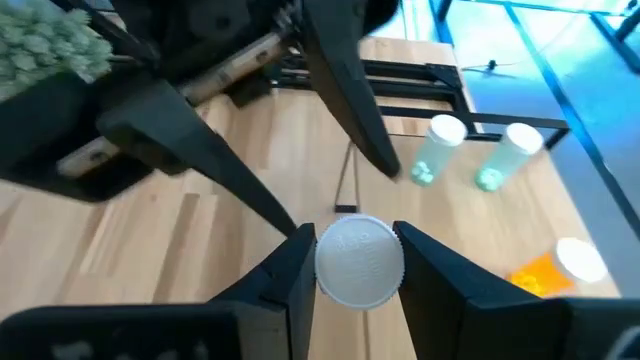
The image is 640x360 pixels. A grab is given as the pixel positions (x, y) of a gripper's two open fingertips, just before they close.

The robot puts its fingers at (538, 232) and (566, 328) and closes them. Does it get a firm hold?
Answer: Yes

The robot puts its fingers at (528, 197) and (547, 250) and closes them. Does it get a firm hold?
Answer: No

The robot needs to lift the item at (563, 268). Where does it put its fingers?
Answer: [[522, 242], [573, 311]]

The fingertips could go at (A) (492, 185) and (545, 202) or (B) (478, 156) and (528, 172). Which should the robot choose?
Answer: B

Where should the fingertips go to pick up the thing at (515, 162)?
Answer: [[489, 129], [522, 193]]

